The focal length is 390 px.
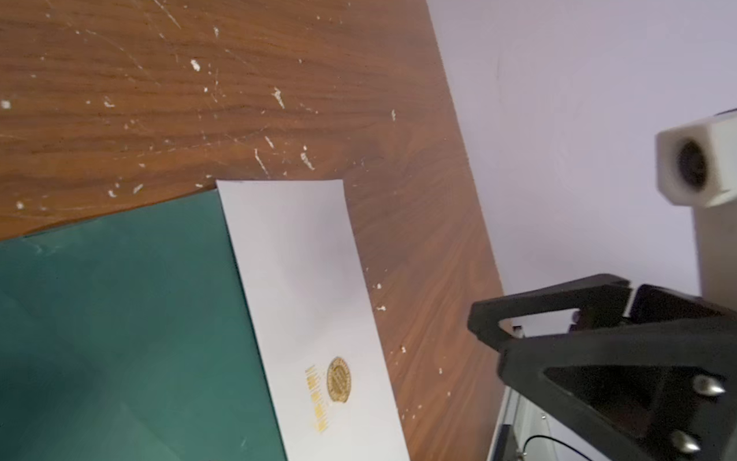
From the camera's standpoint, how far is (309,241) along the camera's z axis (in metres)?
0.222

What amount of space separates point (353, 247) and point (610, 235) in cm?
42.7

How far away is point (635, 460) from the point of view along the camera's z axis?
15.1 cm

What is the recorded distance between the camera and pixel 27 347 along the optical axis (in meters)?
0.097

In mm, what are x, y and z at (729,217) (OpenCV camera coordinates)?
(133, -4, 167)

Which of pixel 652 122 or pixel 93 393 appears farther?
pixel 652 122

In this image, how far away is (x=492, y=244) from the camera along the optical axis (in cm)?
60.0

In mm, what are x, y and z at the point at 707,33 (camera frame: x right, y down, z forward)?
(344, -187, 476)

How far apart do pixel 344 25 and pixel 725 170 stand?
251 millimetres

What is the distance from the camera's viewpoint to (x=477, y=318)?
22.1cm

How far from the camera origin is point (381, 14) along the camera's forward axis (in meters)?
0.387

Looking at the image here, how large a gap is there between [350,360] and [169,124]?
0.156m

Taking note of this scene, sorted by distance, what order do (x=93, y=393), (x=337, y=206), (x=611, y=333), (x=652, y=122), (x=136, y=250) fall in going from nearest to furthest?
(x=93, y=393) < (x=136, y=250) < (x=611, y=333) < (x=337, y=206) < (x=652, y=122)

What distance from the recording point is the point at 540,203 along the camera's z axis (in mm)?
568

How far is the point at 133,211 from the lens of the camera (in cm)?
13.4

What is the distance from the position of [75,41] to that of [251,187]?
0.281 feet

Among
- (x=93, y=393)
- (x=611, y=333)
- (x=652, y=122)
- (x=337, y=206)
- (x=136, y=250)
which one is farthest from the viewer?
(x=652, y=122)

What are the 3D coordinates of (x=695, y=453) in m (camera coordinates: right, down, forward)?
(0.112, 0.072, 0.145)

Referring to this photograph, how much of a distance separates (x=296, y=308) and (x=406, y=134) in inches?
9.14

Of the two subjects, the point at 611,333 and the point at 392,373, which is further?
the point at 392,373

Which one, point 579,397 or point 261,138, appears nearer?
point 579,397

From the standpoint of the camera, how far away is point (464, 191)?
0.527 meters

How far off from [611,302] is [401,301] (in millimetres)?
138
